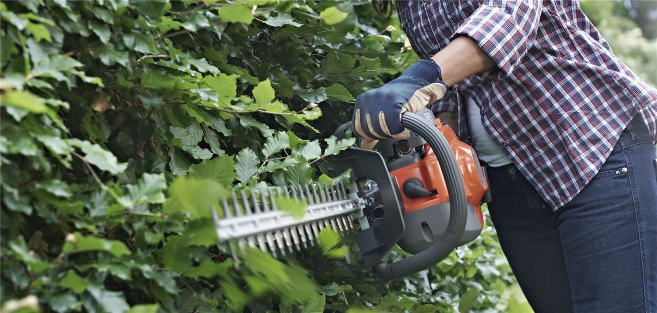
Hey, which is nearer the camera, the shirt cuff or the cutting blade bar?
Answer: cutting blade bar
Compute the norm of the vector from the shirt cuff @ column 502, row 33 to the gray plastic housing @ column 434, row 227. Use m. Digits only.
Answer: 0.41
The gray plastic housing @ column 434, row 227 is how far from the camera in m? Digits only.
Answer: 1.55
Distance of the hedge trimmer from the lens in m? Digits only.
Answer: 1.55
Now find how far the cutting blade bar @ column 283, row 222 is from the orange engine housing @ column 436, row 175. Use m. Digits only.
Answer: 0.46
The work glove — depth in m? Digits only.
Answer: 1.49
